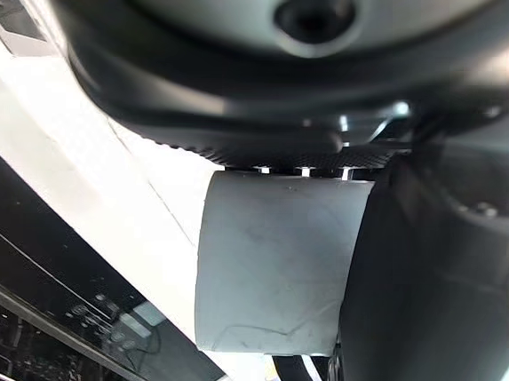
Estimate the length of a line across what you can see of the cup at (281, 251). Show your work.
Actual span ≈ 5.2 cm
Endpoints: (275, 354), (287, 177)
Apparent span = √((287 - 275)² + (354 - 177)²) = 177 px
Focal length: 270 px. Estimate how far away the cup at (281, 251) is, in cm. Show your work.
Distance from the camera = focal length · actual span / apparent span = 270 · 5.2 / 177 = 7.9 cm
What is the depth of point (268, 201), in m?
0.075
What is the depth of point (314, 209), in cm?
7.5
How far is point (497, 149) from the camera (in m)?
0.046
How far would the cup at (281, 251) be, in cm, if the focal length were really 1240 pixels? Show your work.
Distance from the camera = focal length · actual span / apparent span = 1240 · 5.2 / 177 = 36.4 cm
